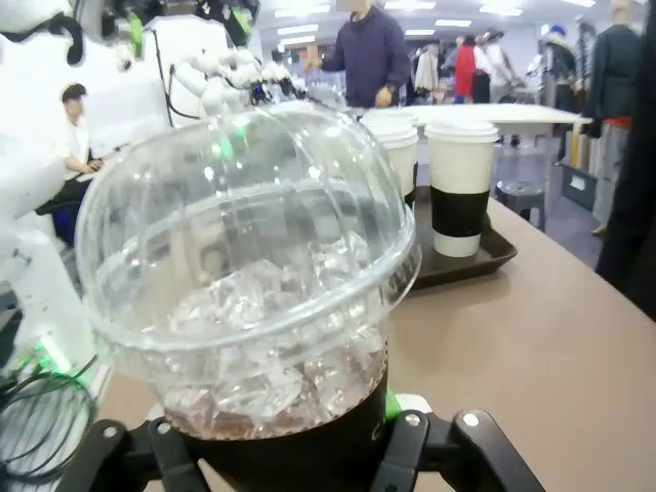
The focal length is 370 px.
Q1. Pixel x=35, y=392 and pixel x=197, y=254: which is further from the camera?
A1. That would be pixel x=35, y=392.

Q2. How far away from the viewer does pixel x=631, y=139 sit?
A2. Close to 38.9 centimeters.

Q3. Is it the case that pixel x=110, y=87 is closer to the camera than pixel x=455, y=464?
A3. No.

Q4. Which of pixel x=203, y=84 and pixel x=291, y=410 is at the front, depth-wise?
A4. Pixel x=291, y=410 sits closer.

